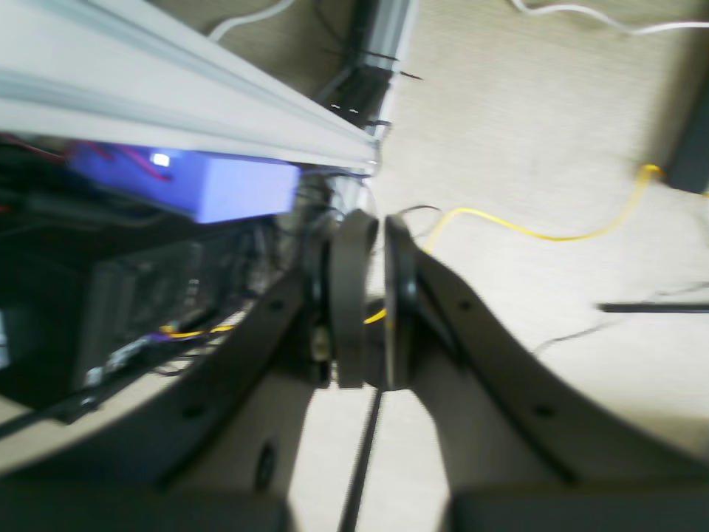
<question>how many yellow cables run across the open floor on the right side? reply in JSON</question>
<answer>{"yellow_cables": 1}</answer>
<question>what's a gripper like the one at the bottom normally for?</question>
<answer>It's used to grasp and hold objects so they can be picked up and moved.</answer>
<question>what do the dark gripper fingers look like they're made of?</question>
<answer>They look like dark, rigid plastic.</answer>
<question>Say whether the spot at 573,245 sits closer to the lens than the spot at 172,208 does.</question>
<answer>no</answer>
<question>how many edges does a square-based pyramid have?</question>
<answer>Eight edges</answer>
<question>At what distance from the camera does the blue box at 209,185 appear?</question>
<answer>~22.7 centimeters</answer>
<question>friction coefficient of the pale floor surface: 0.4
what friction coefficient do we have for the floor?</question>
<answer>The floor's friction coefficient is 0.4.</answer>
